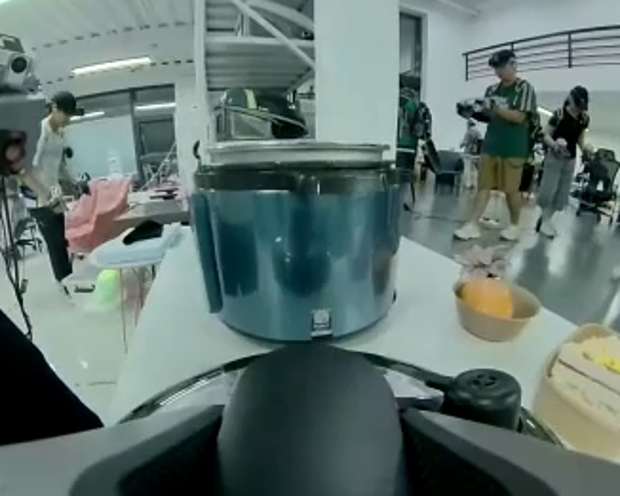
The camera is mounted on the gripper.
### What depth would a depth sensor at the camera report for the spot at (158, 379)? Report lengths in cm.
approximately 26.5 centimeters

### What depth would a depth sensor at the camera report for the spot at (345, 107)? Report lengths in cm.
approximately 97.9 centimeters

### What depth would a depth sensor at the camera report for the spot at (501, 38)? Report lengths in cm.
approximately 519.7 centimeters

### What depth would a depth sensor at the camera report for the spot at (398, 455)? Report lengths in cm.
approximately 7.8 centimeters

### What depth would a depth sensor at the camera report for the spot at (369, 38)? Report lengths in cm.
approximately 91.0 centimeters

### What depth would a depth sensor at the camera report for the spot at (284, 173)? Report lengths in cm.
approximately 23.9 centimeters

